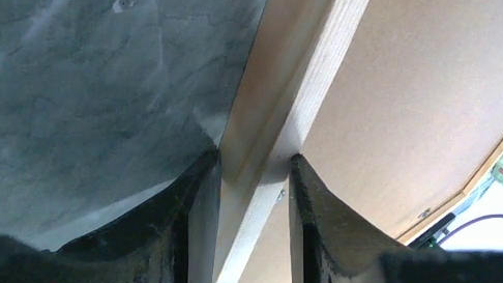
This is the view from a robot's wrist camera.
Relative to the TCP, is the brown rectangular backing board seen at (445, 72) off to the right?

yes

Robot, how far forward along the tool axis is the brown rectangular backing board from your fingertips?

7.0 centimetres

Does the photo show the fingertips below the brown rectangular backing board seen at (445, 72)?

yes

